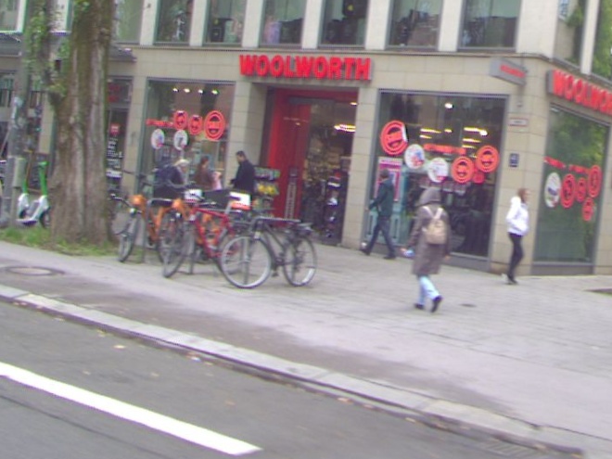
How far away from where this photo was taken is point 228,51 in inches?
906

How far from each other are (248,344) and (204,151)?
50.6ft

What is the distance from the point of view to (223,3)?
24.9m

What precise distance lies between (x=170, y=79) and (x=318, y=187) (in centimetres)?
622

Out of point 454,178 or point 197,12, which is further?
point 197,12

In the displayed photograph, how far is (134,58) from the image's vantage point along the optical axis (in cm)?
2527

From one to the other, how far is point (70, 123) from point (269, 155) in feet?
27.8

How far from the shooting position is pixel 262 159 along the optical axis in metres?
23.3

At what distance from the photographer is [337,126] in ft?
82.9

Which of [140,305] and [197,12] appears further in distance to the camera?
[197,12]

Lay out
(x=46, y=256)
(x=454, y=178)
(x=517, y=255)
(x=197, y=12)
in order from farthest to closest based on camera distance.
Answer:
(x=197, y=12) > (x=454, y=178) > (x=517, y=255) > (x=46, y=256)

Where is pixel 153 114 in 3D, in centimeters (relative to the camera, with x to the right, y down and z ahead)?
(-397, -295, 2522)

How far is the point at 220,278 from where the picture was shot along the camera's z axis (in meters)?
13.0

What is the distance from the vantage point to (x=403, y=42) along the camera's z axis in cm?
1980

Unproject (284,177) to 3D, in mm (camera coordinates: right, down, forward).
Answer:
(-496, -1257, 23397)

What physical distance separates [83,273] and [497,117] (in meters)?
10.7

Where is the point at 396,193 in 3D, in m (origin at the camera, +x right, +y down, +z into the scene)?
(1.88, -0.71, 18.87)

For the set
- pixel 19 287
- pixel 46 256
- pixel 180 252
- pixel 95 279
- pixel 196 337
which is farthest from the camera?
pixel 46 256

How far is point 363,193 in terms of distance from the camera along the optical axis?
793 inches

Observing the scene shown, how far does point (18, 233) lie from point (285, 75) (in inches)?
319

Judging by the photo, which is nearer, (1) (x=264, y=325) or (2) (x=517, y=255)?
(1) (x=264, y=325)

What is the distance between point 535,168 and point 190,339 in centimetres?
1080

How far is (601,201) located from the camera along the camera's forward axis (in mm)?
20449
